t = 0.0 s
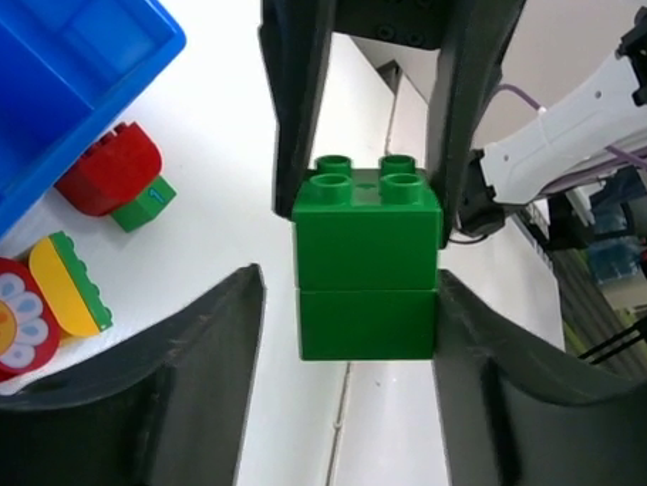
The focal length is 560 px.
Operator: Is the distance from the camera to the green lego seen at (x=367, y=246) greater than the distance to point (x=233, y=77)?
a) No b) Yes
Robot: a
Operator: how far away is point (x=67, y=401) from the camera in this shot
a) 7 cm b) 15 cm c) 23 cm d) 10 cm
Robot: a
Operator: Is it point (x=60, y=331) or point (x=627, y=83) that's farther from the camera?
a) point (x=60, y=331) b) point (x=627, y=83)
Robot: b
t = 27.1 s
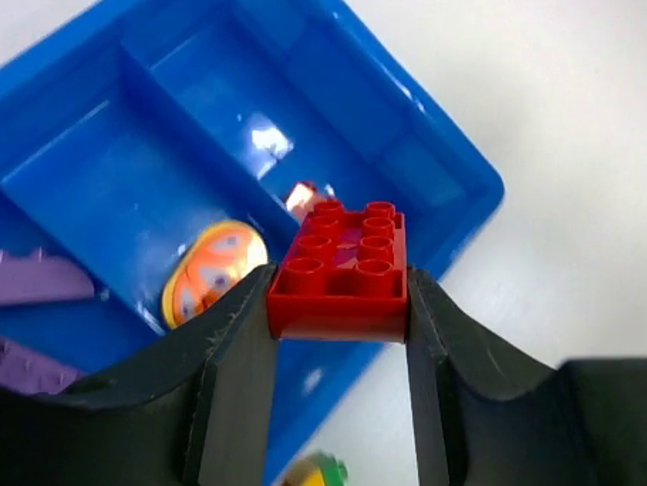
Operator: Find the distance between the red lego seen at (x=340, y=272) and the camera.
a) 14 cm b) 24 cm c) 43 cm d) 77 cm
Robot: a
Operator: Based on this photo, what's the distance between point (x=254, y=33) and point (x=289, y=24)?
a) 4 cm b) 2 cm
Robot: a
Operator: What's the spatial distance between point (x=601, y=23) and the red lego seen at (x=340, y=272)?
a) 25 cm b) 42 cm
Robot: b
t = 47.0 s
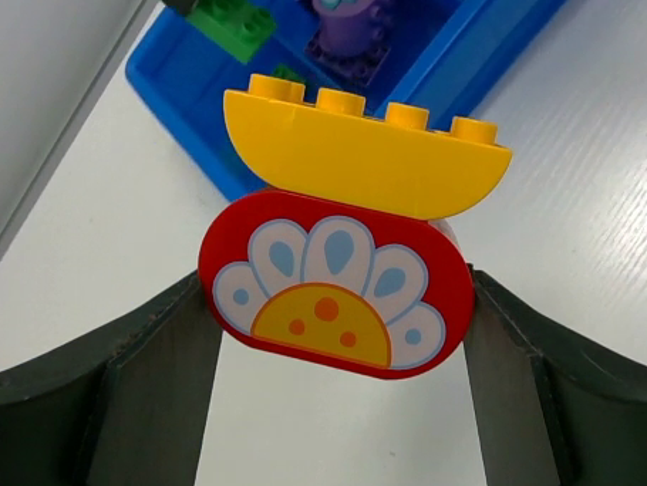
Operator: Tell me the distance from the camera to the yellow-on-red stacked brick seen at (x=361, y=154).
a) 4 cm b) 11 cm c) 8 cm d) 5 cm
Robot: b
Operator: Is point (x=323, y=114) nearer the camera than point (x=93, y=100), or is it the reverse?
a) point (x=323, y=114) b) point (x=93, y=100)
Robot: a
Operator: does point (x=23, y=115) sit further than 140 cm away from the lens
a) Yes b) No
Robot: b
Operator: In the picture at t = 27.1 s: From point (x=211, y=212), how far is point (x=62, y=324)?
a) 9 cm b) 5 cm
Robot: a
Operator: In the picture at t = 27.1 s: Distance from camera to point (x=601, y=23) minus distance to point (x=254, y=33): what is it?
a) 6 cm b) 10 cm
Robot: b
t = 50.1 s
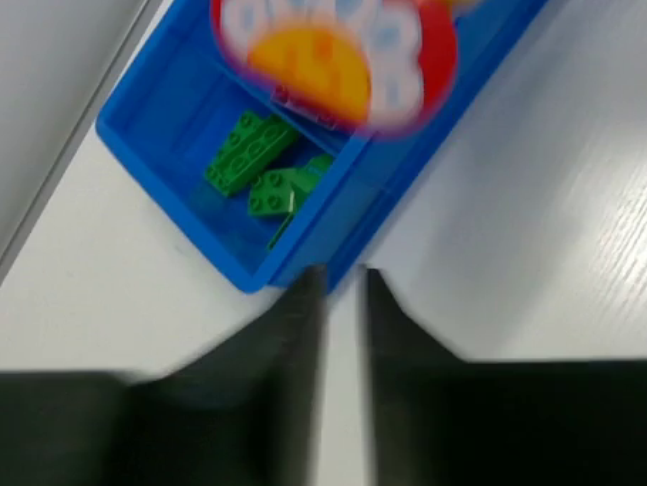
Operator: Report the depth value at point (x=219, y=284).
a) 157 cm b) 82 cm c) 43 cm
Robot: c
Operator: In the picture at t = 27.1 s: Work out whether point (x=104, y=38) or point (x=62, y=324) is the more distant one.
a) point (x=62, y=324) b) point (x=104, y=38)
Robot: a
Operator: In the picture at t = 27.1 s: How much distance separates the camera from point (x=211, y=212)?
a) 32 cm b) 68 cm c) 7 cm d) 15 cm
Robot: a
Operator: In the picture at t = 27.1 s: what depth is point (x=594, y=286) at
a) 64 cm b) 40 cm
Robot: b
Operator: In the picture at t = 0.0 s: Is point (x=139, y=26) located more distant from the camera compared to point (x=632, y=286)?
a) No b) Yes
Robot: a
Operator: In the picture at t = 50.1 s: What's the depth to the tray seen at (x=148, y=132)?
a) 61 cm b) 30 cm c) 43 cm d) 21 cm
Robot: c
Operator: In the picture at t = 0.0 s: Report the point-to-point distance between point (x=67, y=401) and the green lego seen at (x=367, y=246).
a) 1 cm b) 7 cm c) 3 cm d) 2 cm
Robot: b
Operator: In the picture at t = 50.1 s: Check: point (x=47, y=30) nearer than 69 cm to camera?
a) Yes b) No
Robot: a
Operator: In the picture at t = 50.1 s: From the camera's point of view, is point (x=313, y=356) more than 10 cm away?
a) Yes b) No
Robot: a
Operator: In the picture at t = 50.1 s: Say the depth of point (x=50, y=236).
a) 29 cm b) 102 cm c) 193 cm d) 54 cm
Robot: d
